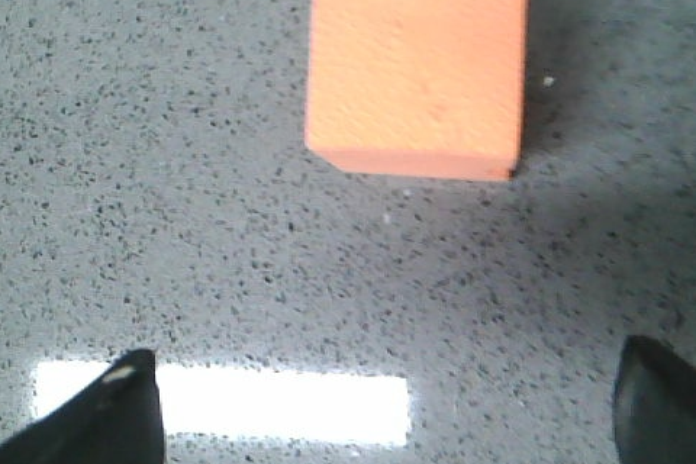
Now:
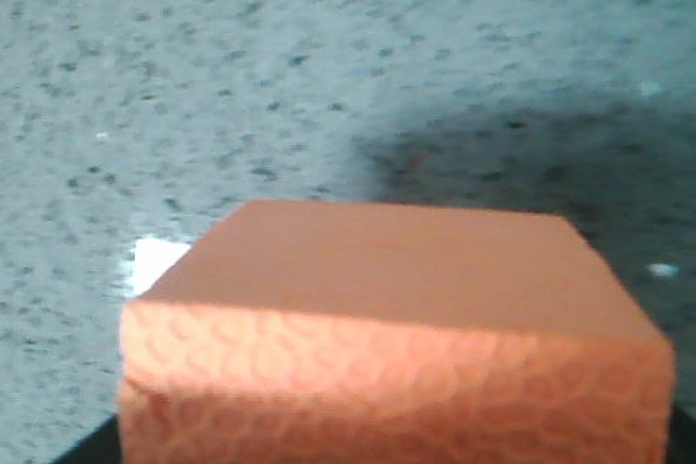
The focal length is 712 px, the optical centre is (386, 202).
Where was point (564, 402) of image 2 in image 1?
moved
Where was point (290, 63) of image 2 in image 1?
out of view
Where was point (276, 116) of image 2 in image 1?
out of view
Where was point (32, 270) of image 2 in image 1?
out of view
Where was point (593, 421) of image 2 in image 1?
moved
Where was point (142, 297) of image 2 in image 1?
moved
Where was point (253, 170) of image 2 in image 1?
out of view
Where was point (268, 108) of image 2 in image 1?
out of view
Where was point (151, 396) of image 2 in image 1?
moved
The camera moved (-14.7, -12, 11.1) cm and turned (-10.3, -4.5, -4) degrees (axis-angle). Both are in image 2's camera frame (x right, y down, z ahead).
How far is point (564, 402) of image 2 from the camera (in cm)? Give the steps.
In image 1: it moved, so can't triangulate
Estimated depth ≈ 7.7 cm
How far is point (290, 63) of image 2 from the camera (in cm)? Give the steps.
In image 1: out of view, so can't triangulate
Estimated depth ≈ 17.1 cm
